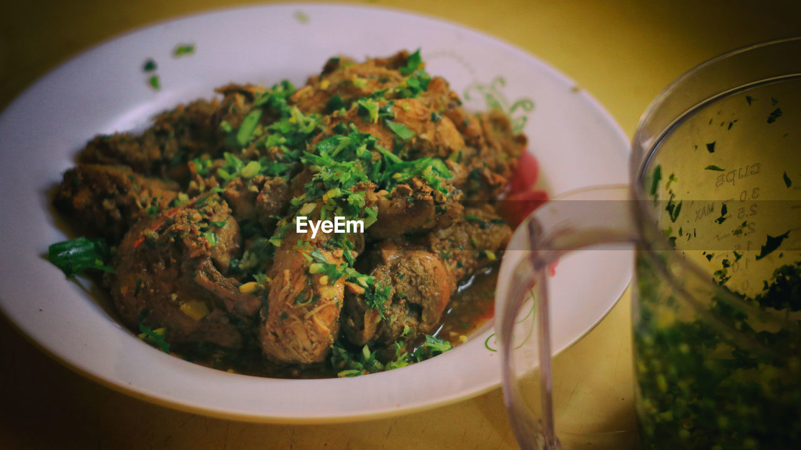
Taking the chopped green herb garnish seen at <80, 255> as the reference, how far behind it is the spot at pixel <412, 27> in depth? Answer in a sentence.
It's 11.5 cm farther away.
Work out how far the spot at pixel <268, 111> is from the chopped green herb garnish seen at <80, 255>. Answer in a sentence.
That's roughly 10.2 cm.
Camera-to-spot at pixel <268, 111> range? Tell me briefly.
36.9 cm.
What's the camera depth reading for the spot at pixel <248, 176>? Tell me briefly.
33.4 cm, roughly.
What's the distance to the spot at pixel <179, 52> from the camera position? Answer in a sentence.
It's roughly 42.4 cm from the lens.
